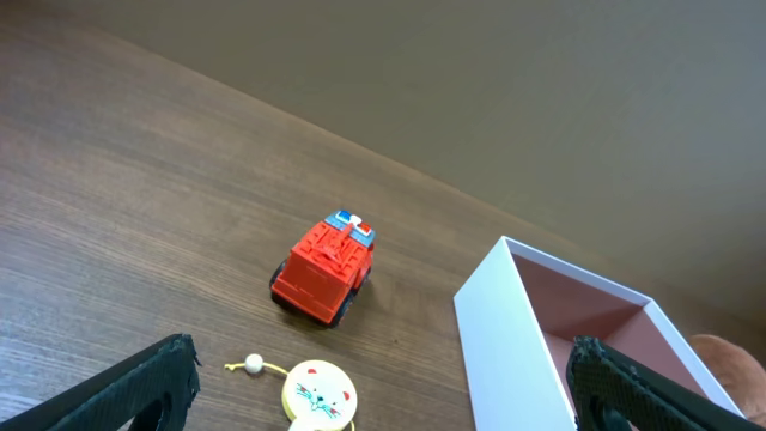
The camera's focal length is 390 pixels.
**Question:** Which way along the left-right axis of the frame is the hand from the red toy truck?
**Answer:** right

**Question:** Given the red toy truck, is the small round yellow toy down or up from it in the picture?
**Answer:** down

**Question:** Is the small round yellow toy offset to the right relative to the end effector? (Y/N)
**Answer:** N

